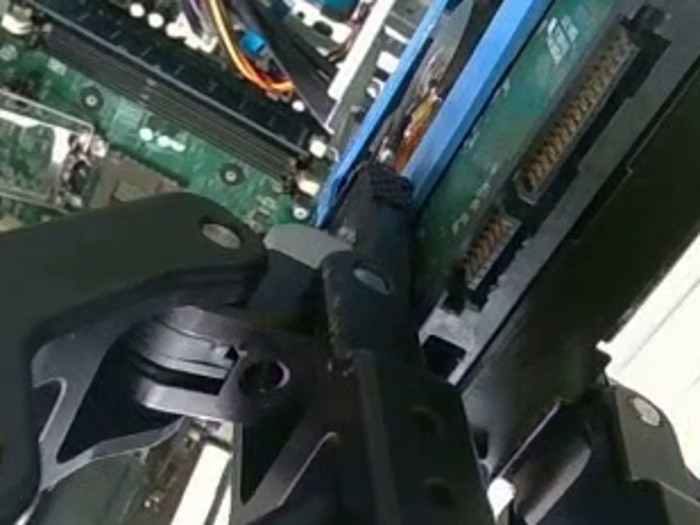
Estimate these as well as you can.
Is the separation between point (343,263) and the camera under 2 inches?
No.
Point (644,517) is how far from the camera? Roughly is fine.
Approx. 4 inches.
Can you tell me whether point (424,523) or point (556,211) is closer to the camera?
Point (424,523).
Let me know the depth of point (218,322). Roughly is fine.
Approx. 4 inches.
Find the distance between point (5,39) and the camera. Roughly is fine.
Approx. 17 inches.
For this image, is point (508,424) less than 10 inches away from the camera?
Yes.
